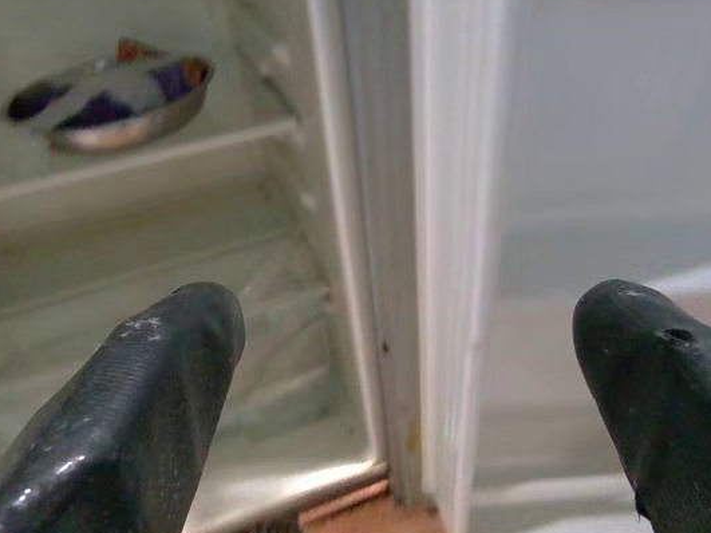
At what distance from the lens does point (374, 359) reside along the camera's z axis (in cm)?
50.2

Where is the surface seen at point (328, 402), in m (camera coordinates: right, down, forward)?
(-0.035, 0.176, 0.697)

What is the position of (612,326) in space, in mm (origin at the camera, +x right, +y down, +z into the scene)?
(43, 10, 89)

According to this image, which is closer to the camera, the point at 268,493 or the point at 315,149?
the point at 315,149

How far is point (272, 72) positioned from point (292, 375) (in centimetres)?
34.2

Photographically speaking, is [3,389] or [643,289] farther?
[3,389]

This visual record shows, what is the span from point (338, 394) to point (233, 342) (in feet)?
1.98

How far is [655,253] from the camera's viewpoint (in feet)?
1.06

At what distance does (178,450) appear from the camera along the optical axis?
0.07 m

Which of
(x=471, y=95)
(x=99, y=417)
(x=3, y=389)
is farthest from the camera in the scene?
(x=3, y=389)

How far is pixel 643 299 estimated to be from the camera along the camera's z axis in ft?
0.29

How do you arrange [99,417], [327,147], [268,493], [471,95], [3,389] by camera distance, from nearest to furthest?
[99,417] < [471,95] < [327,147] < [3,389] < [268,493]

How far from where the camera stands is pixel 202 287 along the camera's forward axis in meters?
0.09

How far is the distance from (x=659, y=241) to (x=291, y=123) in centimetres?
28.2

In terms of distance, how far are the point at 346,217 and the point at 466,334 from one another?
13.9cm

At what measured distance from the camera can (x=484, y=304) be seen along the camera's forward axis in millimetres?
296

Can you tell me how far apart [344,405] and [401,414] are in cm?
19.8

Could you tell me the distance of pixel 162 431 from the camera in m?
0.07

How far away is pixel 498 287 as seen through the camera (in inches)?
12.56

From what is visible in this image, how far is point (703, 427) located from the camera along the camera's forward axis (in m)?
0.06

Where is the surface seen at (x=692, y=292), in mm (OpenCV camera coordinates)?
(197, 15, 308)

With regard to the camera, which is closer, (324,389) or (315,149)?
(315,149)

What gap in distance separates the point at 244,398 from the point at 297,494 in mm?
133
